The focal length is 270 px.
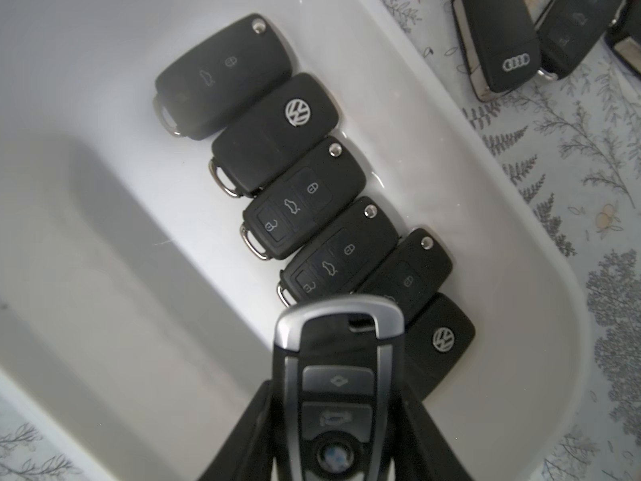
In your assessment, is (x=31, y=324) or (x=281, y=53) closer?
(x=31, y=324)

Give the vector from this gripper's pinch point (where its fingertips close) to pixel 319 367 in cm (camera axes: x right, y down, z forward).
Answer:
(-0.6, -1.6, -1.7)

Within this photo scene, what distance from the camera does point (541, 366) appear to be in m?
0.110

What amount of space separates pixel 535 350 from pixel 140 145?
0.213 metres

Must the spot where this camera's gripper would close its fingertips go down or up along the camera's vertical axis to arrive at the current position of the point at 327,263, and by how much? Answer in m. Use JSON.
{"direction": "up", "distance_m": 0.040}

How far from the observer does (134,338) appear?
0.133m

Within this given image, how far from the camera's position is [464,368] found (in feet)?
0.470

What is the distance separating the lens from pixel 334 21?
0.346 feet

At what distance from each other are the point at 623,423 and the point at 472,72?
0.243m

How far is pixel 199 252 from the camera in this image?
151mm

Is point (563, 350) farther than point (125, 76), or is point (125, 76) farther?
point (125, 76)

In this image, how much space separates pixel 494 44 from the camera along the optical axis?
0.140 metres

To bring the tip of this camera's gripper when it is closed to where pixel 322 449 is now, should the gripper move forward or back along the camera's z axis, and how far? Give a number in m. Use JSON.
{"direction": "back", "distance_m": 0.017}

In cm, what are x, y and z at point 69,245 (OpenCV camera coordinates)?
(-12.1, 0.2, 13.7)

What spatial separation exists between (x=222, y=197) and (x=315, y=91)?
72mm

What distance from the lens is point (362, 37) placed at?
99 mm

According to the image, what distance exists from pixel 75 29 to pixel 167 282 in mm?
130

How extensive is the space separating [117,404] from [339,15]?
0.159 m

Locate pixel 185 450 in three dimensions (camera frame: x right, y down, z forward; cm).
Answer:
(-5.5, 8.0, 11.4)

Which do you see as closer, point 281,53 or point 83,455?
point 83,455

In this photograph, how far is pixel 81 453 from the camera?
87mm

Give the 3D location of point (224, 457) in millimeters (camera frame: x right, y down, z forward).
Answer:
(-22, 46, 63)

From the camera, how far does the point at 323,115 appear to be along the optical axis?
0.452ft

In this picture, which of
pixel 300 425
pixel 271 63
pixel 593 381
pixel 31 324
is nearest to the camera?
pixel 300 425

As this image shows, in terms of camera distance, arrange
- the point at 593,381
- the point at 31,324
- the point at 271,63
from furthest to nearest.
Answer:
the point at 593,381
the point at 271,63
the point at 31,324

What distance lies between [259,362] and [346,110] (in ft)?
0.462

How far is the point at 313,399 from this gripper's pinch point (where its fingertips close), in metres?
0.020
